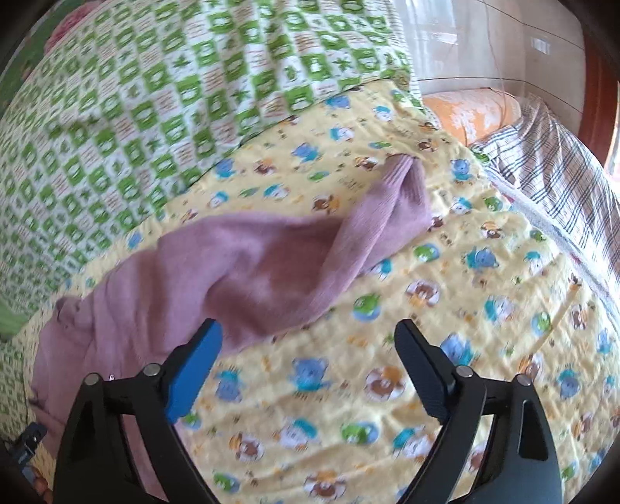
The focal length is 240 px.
1. The surface at (x=182, y=393) or the surface at (x=330, y=238): which one is nearer the camera?
the surface at (x=182, y=393)
2. what's the real distance the surface at (x=415, y=200) to the surface at (x=305, y=143)
17.1 cm
3. How far back is the surface at (x=357, y=151) relative to the surface at (x=260, y=358), as seen by the camera?
10.0 cm
4. What is the Euclidean distance between the surface at (x=357, y=151) and the surface at (x=182, y=393)?
31.8 cm
5. Is it the surface at (x=305, y=143) or the surface at (x=415, y=200) that's closer to the camera?
the surface at (x=415, y=200)
6. The surface at (x=301, y=323) — depth?
17.7 cm
